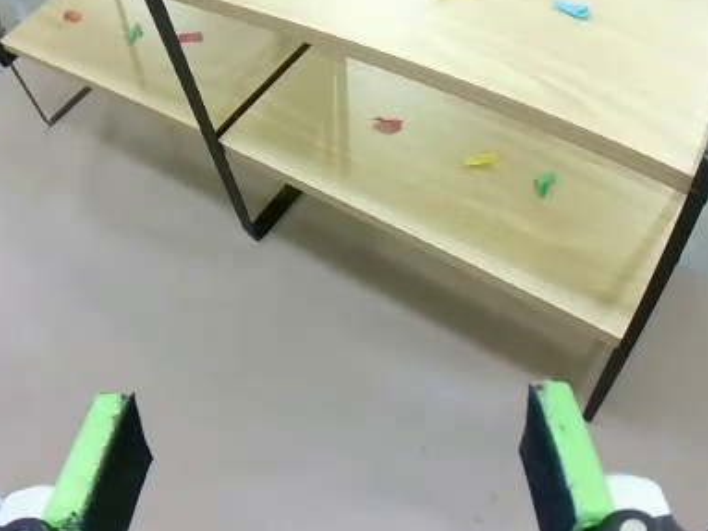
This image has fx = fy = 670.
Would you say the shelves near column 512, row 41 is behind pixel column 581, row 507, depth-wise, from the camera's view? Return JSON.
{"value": true}

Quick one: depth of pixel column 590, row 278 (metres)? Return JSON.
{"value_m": 0.484}

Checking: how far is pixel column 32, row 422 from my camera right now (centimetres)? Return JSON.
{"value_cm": 64.3}

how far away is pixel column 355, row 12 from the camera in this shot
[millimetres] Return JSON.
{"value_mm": 399}

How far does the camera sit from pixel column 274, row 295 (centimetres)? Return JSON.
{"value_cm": 69.7}

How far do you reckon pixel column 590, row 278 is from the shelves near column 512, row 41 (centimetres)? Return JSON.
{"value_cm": 19.8}

